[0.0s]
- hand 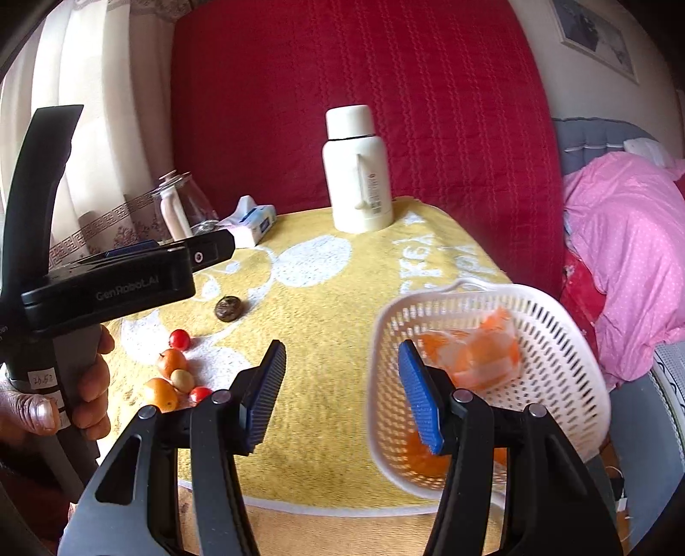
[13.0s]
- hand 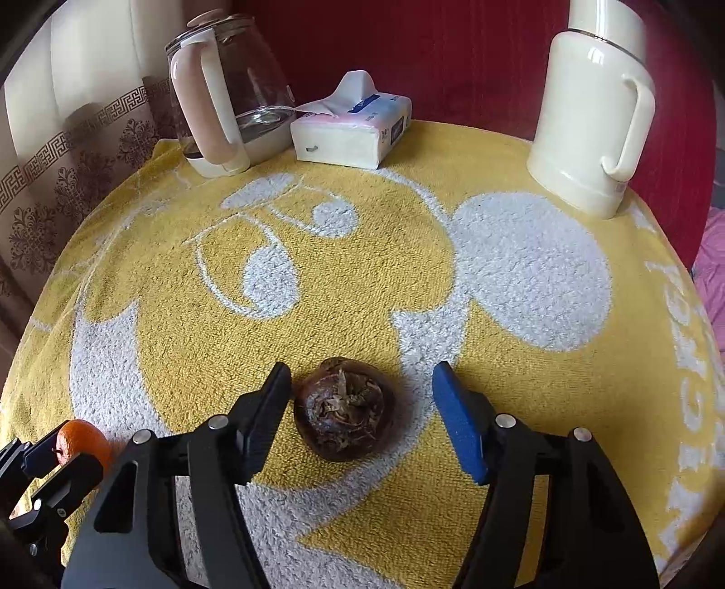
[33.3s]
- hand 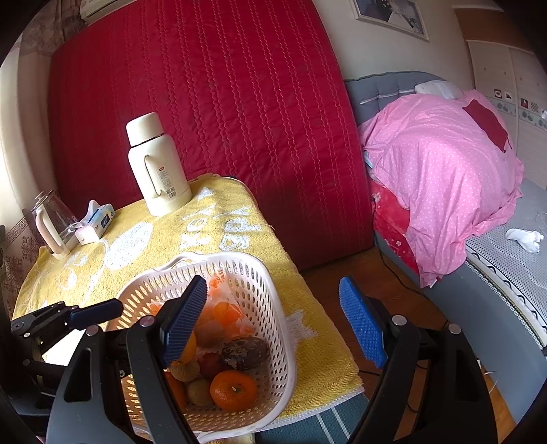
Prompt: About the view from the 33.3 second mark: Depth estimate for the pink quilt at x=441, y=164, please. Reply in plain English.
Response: It's 619 mm away.

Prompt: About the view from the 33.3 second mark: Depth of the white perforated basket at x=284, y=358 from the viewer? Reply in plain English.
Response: It's about 118 mm away.

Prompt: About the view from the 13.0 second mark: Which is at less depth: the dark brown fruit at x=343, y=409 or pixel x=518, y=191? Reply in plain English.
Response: The dark brown fruit at x=343, y=409 is closer to the camera.

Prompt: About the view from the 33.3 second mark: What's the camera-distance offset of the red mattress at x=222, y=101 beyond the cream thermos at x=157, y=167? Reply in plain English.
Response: I'd say 448 mm.

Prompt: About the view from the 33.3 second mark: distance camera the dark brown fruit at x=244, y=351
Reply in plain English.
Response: About 149 mm.

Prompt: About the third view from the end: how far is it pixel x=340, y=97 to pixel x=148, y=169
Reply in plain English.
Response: 843 mm

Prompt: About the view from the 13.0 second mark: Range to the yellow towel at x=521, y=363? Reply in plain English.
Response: Roughly 121 mm.

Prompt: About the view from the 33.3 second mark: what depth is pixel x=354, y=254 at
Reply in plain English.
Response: 1209 mm or so.

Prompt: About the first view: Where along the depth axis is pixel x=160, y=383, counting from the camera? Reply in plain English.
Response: The depth is 215 mm.

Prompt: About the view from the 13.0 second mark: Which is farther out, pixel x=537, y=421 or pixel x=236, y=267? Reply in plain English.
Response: Pixel x=236, y=267, by depth.

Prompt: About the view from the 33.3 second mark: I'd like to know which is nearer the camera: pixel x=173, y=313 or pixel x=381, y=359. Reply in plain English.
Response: That's pixel x=381, y=359.

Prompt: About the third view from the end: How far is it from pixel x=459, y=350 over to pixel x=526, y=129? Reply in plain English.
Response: Roughly 1128 mm in a straight line.

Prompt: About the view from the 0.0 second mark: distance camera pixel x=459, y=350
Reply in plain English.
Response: Pixel x=459, y=350 sits about 181 mm away.

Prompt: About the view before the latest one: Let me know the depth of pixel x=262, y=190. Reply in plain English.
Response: 232 mm or so.

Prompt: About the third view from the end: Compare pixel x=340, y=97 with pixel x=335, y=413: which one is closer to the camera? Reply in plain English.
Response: I'd say pixel x=335, y=413.

